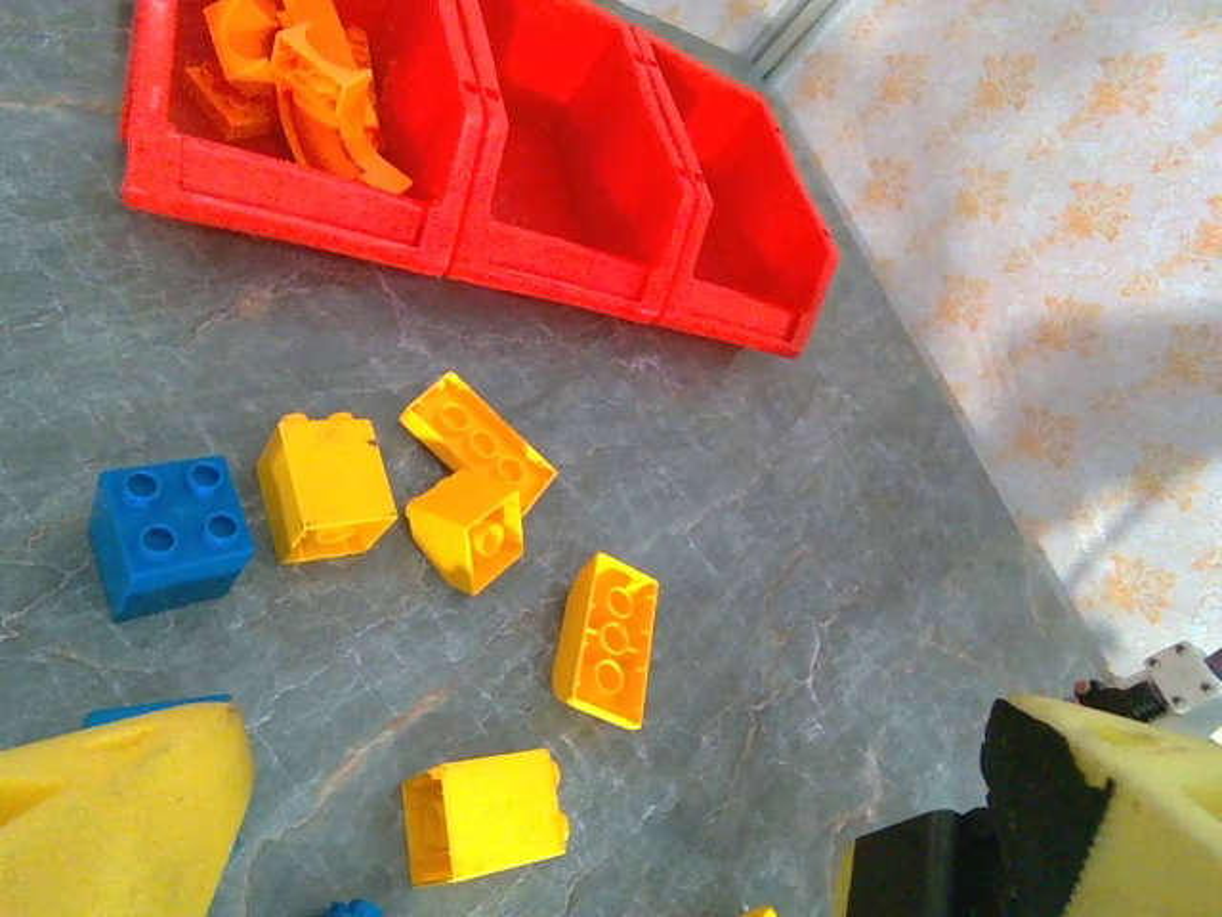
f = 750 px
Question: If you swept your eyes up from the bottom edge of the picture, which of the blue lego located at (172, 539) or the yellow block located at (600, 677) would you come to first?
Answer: the yellow block

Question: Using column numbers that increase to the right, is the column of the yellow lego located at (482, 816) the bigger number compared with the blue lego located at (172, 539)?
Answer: yes

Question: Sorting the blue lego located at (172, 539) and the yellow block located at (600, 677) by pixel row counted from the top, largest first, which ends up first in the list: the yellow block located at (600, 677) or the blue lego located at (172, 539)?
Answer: the yellow block

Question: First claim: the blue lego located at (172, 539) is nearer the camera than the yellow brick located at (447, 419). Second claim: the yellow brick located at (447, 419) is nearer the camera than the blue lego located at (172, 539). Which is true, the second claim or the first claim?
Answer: the first claim

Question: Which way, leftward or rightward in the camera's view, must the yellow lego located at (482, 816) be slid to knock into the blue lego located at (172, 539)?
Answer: leftward

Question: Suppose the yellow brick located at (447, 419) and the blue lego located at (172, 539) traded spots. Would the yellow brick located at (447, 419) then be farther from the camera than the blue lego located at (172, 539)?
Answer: no

